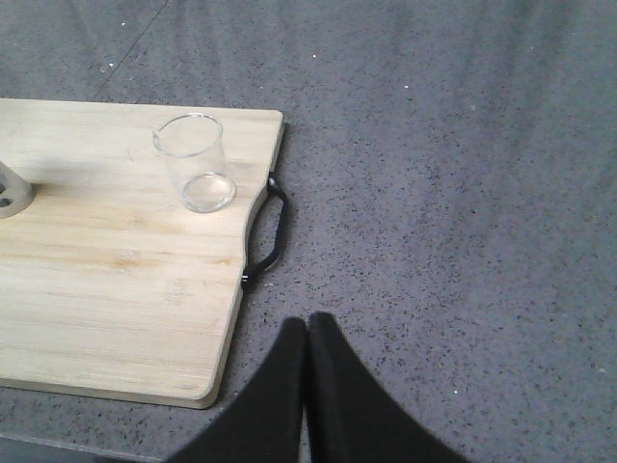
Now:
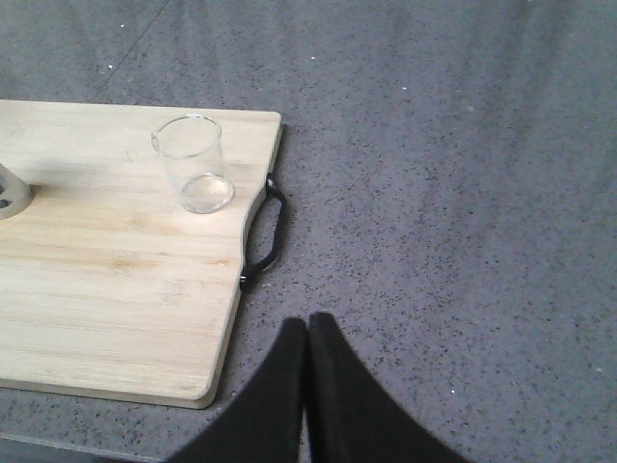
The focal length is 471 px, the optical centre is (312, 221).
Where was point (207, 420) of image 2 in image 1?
[209, 419]
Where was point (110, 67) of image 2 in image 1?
[111, 65]
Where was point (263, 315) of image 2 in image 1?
[265, 315]
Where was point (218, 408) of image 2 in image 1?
[220, 408]
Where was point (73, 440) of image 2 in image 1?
[75, 440]
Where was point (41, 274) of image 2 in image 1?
[43, 273]
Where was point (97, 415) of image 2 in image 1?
[99, 415]
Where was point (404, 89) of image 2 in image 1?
[406, 87]
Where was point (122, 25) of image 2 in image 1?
[123, 23]
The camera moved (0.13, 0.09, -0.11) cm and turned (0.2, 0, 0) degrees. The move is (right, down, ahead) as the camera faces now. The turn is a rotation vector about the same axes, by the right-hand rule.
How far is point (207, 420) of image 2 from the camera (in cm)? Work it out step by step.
In image 1: (209, 419)
Lens distortion: small
Without the rotation = (209, 419) rotated by (-0.2, 0, 0) degrees = (209, 421)
Shift in x = 209 − 207 = 2 px, too small to triangulate
Depth ≈ 27.3 cm
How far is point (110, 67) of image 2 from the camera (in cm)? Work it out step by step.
In image 1: (111, 65)
Lens distortion: small
Without the rotation = (111, 65) rotated by (-0.2, 0, 0) degrees = (111, 67)
Shift in x = 111 − 110 = 1 px, too small to triangulate
Depth ≈ 54.7 cm
